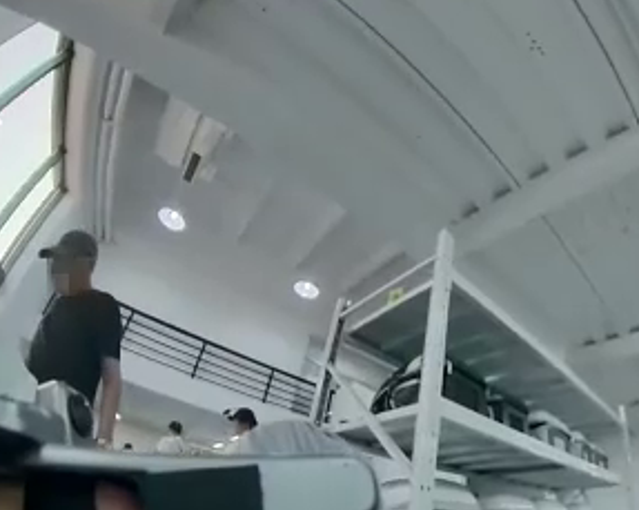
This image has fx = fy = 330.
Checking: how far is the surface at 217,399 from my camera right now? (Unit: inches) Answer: 230.5in.
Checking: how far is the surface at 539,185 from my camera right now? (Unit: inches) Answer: 64.2in.
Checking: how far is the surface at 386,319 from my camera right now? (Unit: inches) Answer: 48.6in.
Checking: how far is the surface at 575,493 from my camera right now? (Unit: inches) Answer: 54.1in.
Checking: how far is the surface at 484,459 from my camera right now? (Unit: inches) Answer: 40.4in.
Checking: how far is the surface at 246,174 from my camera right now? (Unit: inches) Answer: 193.8in.
